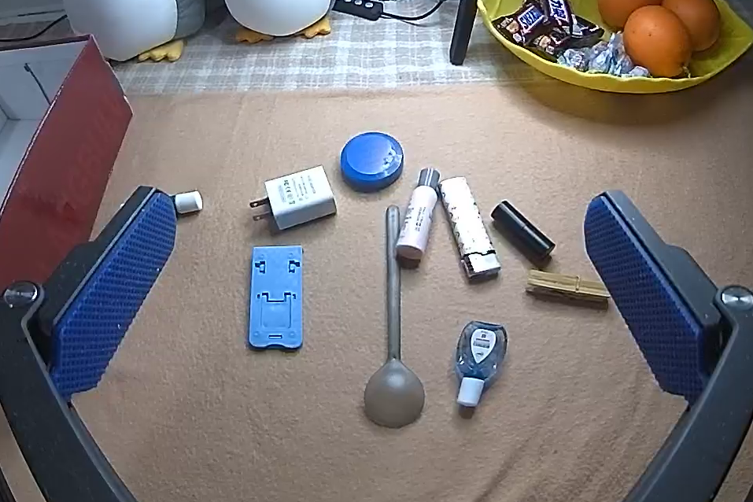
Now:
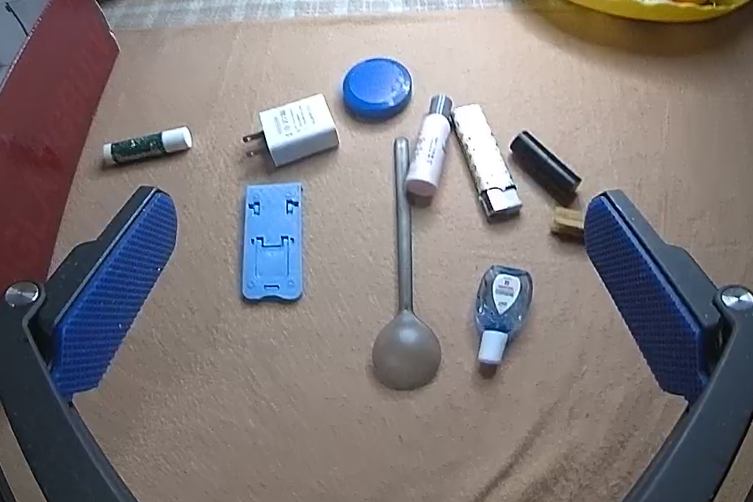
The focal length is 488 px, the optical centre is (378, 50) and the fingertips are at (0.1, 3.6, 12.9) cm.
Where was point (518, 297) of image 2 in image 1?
[494, 348]
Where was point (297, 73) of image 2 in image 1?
[298, 143]
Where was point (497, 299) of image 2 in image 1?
[475, 350]
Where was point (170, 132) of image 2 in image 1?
[182, 196]
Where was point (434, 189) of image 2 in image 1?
[421, 253]
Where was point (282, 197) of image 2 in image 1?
[285, 258]
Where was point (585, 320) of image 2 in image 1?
[555, 369]
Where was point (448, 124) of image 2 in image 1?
[436, 195]
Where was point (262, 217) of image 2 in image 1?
[267, 275]
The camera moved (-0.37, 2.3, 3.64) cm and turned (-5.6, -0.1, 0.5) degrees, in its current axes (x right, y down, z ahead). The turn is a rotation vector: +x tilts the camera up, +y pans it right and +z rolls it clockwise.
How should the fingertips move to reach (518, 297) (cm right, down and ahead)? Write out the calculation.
In image 1: (494, 348)
Lens distortion: too large to triangulate
Estimated depth ≈ 23.5 cm
Right of the camera ≈ 7.7 cm
Down from the camera ≈ 13.6 cm
From the fingertips = (right, down, depth) - fingertips = (7.7, 13.6, 23.5) - (0.1, 3.6, 12.9) = (7.6, 10.0, 10.6) cm
If I closed now, would that point be between the fingertips? no
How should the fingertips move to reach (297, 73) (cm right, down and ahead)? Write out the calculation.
In image 1: (298, 143)
Lens distortion: too large to triangulate
Estimated depth ≈ 38.8 cm
Right of the camera = (x - centre x) · depth / focal length = (297 - 378) · 38.8 / 488 = -6.4 cm
Down from the camera = (y - centre y) · depth / focal length = (73 - 50) · 38.8 / 488 = 1.8 cm
From the fingertips = (right, down, depth) - fingertips = (-6.4, 1.8, 38.8) - (0.1, 3.6, 12.9) = (-6.5, -1.8, 25.9) cm
If I closed now, would that point be between the fingertips? no
